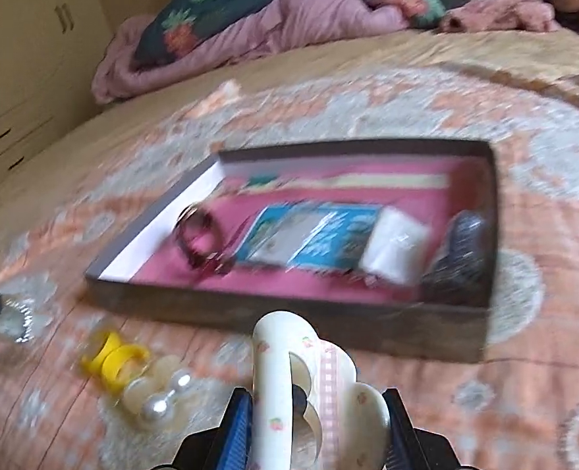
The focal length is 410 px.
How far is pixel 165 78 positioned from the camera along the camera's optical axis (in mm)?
1548

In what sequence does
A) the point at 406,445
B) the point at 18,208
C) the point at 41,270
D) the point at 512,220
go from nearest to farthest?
the point at 406,445
the point at 512,220
the point at 41,270
the point at 18,208

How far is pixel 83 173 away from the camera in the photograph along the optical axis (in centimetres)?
77.5

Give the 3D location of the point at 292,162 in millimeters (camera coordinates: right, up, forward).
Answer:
(3, 79, 435)

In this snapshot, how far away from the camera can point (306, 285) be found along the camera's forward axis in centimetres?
27.8

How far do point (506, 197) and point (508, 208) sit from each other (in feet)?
0.060

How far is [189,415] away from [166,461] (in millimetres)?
33

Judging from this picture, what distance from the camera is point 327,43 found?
1420mm

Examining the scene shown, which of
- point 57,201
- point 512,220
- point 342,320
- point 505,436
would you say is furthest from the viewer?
point 57,201

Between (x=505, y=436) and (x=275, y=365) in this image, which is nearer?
(x=275, y=365)

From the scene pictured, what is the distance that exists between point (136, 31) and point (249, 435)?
1959 mm

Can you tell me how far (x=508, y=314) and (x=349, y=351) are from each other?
0.098m

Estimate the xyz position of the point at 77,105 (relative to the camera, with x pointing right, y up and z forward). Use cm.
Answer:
(-144.0, 93.2, 240.4)

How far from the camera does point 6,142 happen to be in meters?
1.953

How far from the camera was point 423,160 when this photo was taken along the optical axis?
371 mm

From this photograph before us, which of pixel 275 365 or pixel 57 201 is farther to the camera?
pixel 57 201

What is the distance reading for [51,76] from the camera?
2.187m

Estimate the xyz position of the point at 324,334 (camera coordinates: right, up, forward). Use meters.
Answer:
(0.020, -0.057, 0.225)

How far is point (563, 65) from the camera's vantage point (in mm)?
689

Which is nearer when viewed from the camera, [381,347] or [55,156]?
[381,347]

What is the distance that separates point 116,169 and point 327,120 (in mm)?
380

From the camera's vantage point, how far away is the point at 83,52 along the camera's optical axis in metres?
2.400

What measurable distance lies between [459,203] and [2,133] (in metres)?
2.525
